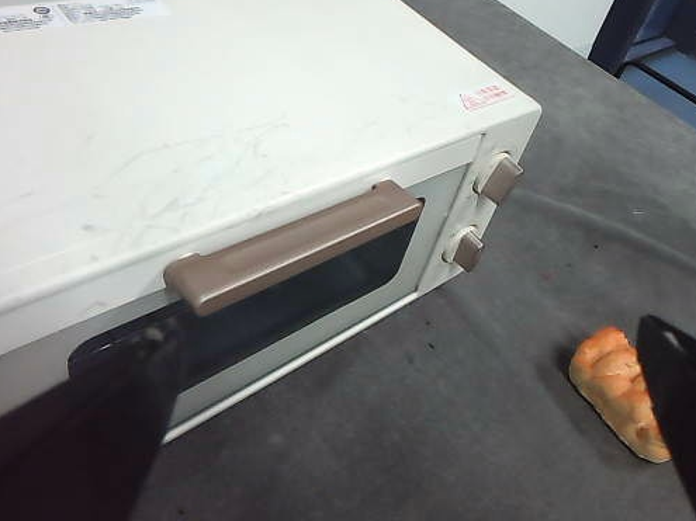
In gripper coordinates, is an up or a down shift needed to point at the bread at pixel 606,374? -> Down
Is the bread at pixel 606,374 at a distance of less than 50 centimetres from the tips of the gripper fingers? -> Yes
